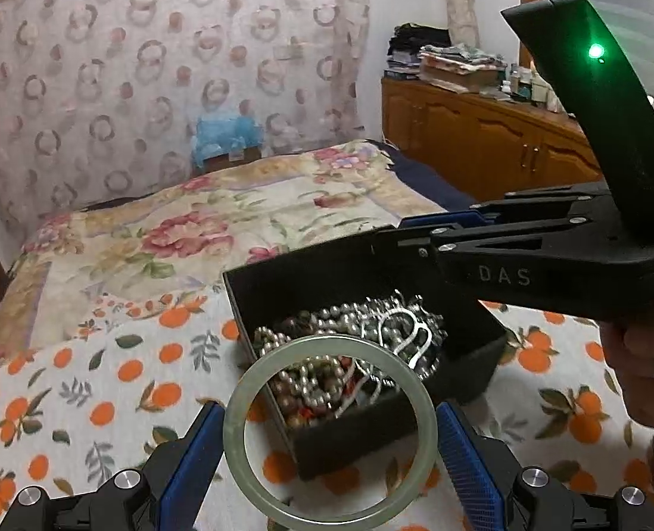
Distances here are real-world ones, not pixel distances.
Pixel (240, 35) lies at a distance from pixel (584, 54) of about 2.04 m.
The distance between the lens and pixel (584, 54) is 0.08 m.
In the real scene, pixel (244, 183) and pixel (495, 298) are separated by 1.22 m, point to point.
Along the camera's viewing axis, pixel (259, 38) is 1.69 m out.
Relative to the camera, pixel (240, 35) sits at a depth of 1.65 m.
The camera sees pixel (244, 183) at a depth of 1.25 m.
Between pixel (402, 162) and pixel (361, 258), the one that lies farther from the camera is pixel (402, 162).
In this image, the depth of pixel (495, 298) is roughly 0.12 m.
